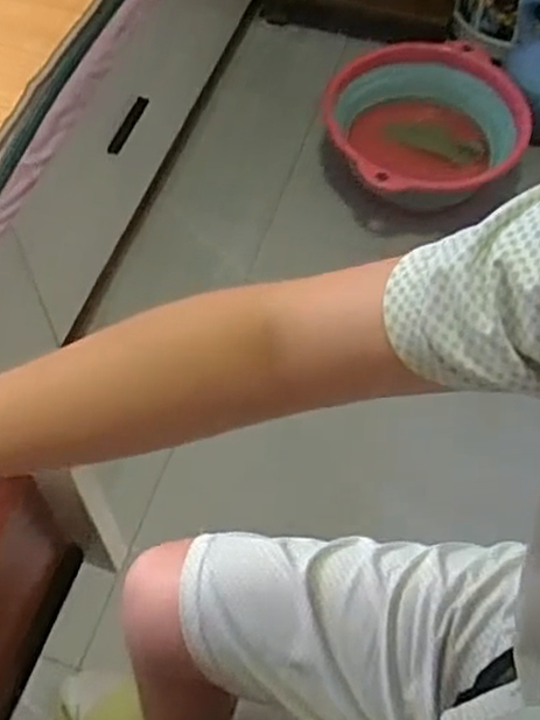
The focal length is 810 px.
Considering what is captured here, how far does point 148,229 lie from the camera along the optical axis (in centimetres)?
141.6

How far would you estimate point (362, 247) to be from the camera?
171.6 cm

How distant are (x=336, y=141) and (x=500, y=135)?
0.338m

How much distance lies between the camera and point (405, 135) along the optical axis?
151.4cm

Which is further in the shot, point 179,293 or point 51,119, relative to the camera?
point 179,293

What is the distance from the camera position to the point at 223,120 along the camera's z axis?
5.202 ft

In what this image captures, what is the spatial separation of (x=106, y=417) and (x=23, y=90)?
694mm

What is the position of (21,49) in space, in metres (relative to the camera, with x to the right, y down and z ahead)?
(-0.316, -0.394, 1.008)

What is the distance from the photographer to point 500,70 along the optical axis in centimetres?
151.5

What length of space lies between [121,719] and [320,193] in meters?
0.986

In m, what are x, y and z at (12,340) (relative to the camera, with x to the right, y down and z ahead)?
(-0.366, -0.029, 1.153)

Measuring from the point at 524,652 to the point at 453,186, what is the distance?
1.057m

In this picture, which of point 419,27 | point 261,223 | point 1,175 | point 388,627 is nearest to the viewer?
point 388,627

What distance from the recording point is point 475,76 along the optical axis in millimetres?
1504

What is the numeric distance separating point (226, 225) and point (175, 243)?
0.372 ft

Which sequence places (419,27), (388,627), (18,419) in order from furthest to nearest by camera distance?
(419,27) > (388,627) > (18,419)

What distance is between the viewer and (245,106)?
63.59 inches

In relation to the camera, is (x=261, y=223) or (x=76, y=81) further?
(x=261, y=223)

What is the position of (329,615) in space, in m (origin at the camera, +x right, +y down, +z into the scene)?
(0.045, 0.194, 0.635)

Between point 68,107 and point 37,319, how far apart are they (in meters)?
0.322

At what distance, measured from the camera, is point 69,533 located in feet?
1.772

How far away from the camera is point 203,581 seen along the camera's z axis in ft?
2.102

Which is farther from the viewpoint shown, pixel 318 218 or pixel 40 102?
pixel 318 218
